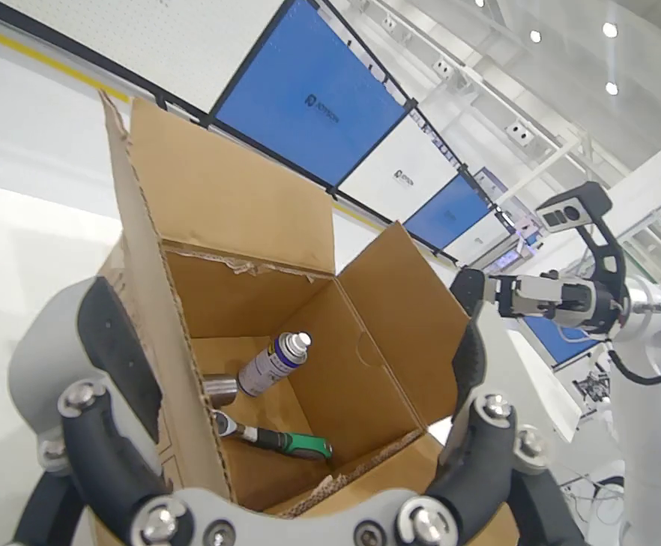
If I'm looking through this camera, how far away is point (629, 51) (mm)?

~4670 millimetres.

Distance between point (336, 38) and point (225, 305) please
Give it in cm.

~256.0 centimetres.

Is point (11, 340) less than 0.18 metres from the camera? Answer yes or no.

No.

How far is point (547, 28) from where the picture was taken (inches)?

~212.1 inches.

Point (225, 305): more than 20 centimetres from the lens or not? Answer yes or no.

Yes.

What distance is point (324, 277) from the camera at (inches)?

~19.5 inches.

